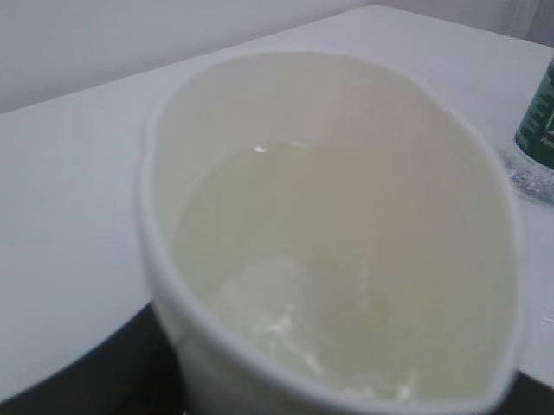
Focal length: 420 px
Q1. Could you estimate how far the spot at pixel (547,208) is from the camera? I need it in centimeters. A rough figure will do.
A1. 27 centimeters

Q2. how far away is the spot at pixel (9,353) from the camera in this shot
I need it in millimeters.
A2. 168 millimeters

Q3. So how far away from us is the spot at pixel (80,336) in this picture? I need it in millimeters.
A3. 175 millimeters

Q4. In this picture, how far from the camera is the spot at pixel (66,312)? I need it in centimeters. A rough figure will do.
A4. 18 centimeters

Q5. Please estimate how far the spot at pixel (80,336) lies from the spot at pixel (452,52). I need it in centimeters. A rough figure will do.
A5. 50 centimeters

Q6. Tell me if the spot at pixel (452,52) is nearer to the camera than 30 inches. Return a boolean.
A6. true

